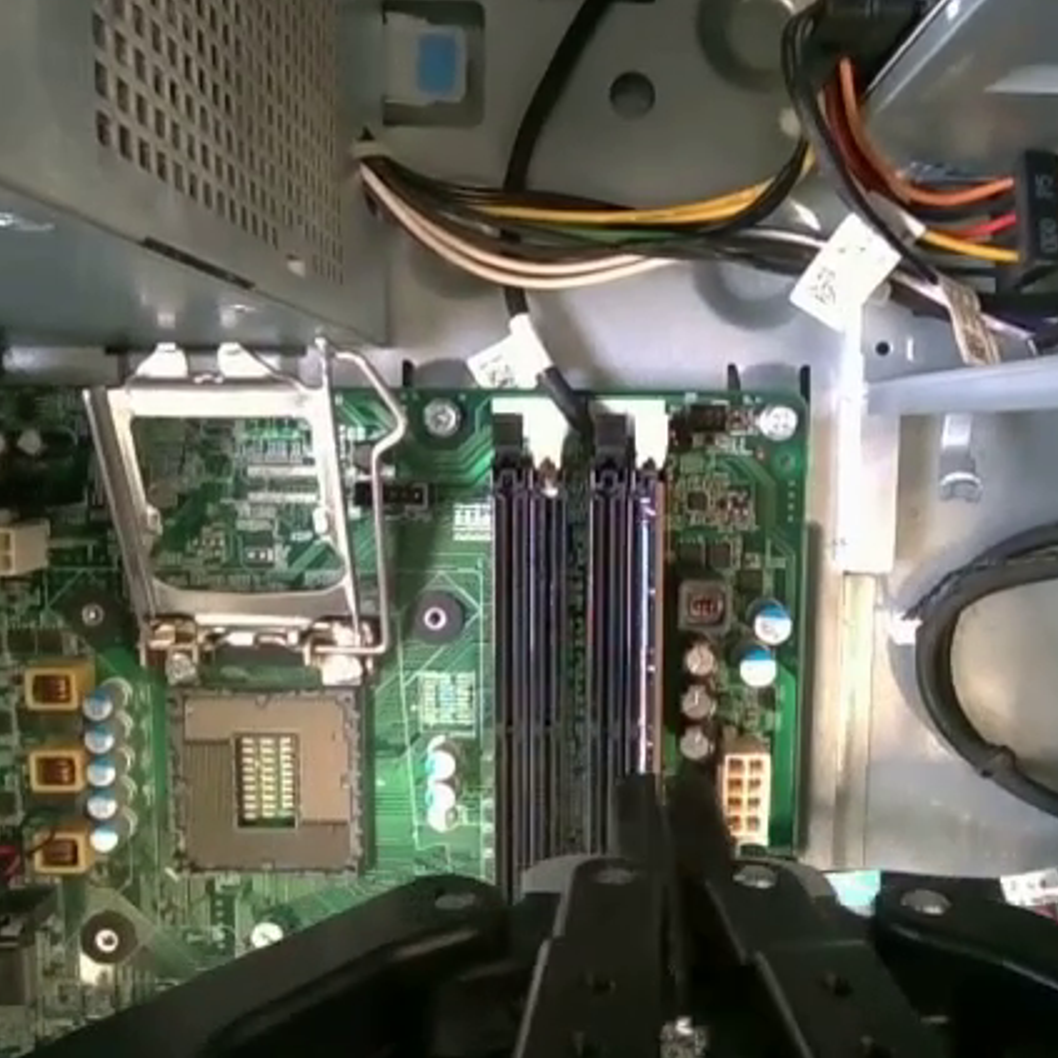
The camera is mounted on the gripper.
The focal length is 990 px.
Tell me which way the motherboard near column 63, row 814 should move sideways to be centred in the frame.
Answer:
right
The motherboard near column 63, row 814 is the target. Which way does the square processor socket near column 271, row 764 have to move in the image to reach it, right or left?
Answer:
left
Hey, quick question: would the square processor socket near column 271, row 764 be too wide for the gripper if the fingers open to 20 mm? Reply YES or NO.
Answer:
YES
